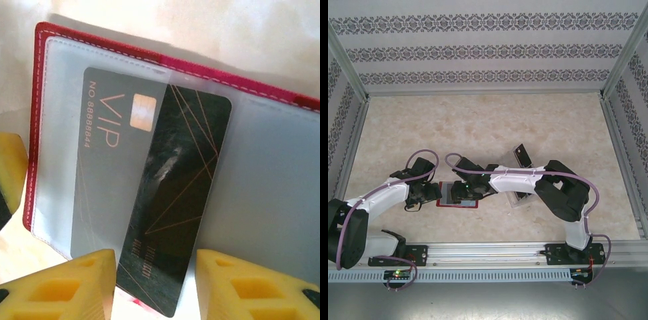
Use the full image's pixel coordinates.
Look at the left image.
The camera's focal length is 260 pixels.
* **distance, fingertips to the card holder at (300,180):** 0.055 meters.
